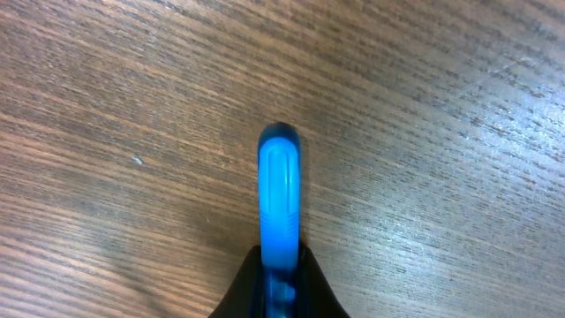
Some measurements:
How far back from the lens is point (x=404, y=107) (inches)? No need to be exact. 3 in
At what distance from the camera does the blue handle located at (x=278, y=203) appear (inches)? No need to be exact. 3 in
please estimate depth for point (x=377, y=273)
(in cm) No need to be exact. 10 cm
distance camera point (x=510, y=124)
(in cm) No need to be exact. 7 cm
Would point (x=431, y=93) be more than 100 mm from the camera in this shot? no
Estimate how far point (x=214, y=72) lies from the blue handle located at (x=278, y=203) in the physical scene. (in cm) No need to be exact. 3 cm
